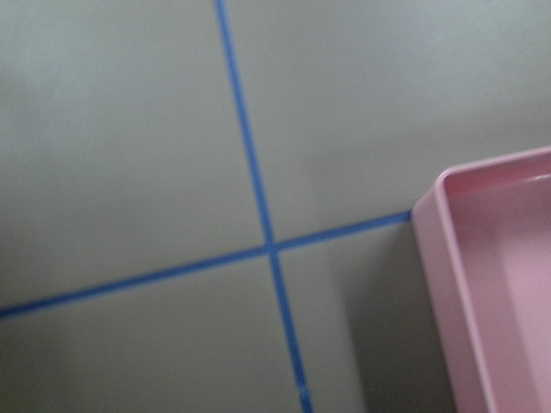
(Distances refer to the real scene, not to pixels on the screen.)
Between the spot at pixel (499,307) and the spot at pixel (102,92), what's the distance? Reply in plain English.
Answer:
Best guess: 46.0 cm.
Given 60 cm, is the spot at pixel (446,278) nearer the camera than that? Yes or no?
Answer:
yes
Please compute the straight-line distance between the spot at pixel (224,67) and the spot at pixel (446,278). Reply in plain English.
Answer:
Straight line: 30.4 cm.
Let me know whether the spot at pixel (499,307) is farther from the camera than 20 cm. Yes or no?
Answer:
yes
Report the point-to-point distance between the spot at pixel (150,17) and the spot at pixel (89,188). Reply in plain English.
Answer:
Estimated: 20.0 cm.
